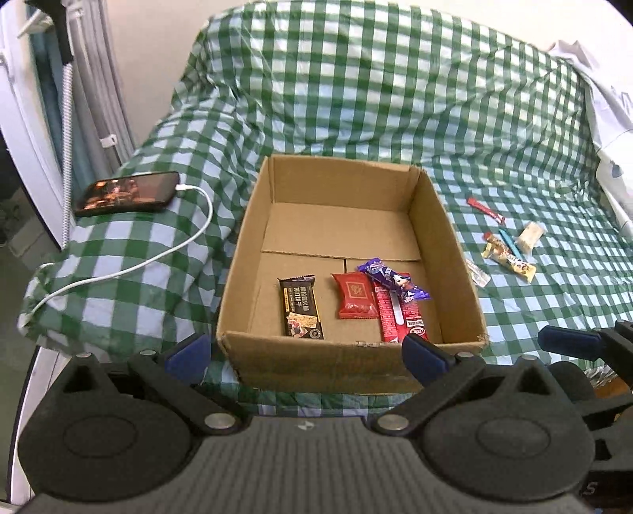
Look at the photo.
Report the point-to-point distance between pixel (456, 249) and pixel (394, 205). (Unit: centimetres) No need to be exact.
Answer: 21
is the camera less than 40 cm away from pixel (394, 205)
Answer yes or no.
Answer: No.
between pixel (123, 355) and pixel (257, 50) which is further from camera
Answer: pixel (257, 50)
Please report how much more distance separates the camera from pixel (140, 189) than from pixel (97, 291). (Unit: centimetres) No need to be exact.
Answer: 10
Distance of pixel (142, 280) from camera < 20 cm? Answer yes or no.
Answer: No.
